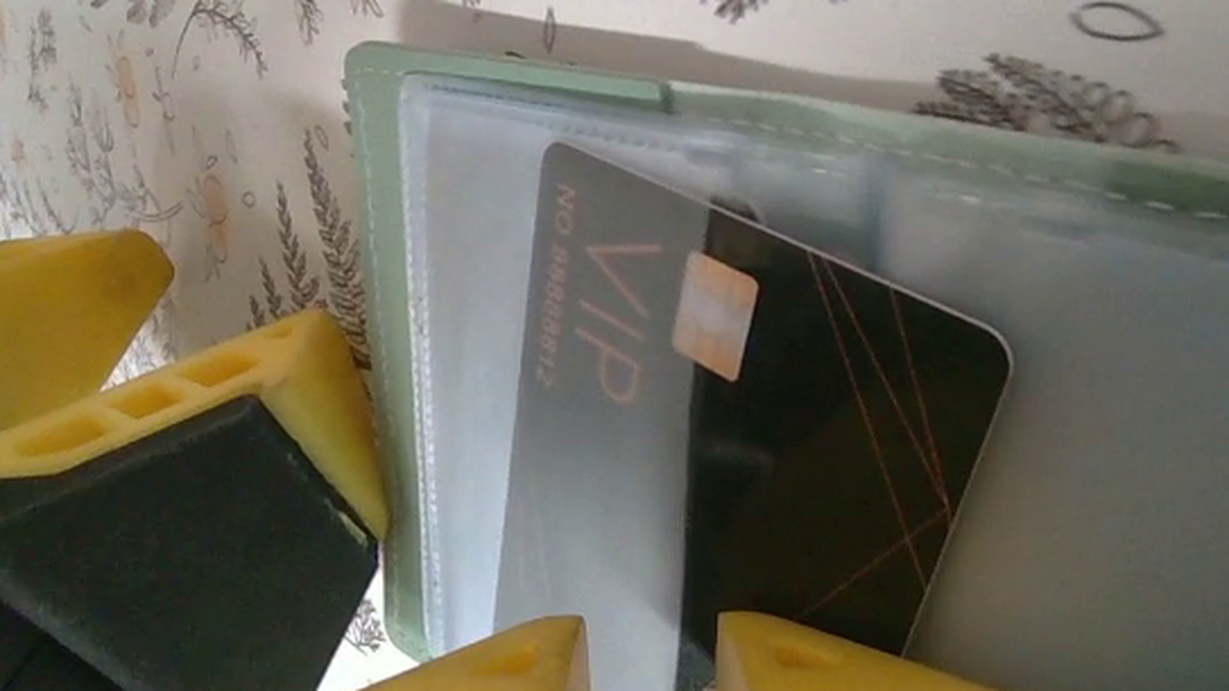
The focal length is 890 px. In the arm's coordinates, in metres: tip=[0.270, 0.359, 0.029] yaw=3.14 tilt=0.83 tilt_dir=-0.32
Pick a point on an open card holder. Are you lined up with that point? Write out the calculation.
Open card holder: pixel (931, 137)
Spot straight below the gripper: (711, 620)
Offset right in the picture ≈ 0.024 m
Offset up in the picture ≈ 0.053 m
Picture right, in the arm's axes = (cos(yaw), sin(yaw)) = (cos(3.14), sin(3.14)) = (-1.000, 0.002)
Picture up, in the arm's axes = (-sin(yaw), cos(yaw)) = (-0.002, -1.000)
Move = offset right · picture right + offset up · picture up = 0.024 · (-1.000, 0.002) + 0.053 · (-0.002, -1.000) = (-0.024, -0.053) m
Target = tip + move = (0.270, 0.359) + (-0.024, -0.053) = (0.246, 0.306) m
Distance to move = √((-0.024)² + (-0.053)²) = 0.058 m
Lined up (within 0.02 m)? 0.058 ≥ 0.02, so no
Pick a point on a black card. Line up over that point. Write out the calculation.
Black card: pixel (818, 431)
Spot straight below the gripper: (711, 620)
Offset right in the picture ≈ 0.014 m
Offset up in the picture ≈ 0.025 m
Picture right, in the arm's axes = (cos(yaw), sin(yaw)) = (cos(3.14), sin(3.14)) = (-1.000, 0.002)
Picture up, in the arm's axes = (-sin(yaw), cos(yaw)) = (-0.002, -1.000)
Move = offset right · picture right + offset up · picture up = 0.014 · (-1.000, 0.002) + 0.025 · (-0.002, -1.000) = (-0.014, -0.025) m
Target = tip + move = (0.270, 0.359) + (-0.014, -0.025) = (0.256, 0.334) m
Distance to move = √((-0.014)² + (-0.025)²) = 0.029 m
Lined up to begin with (within 0.02 m)? 0.029 ≥ 0.02, so no
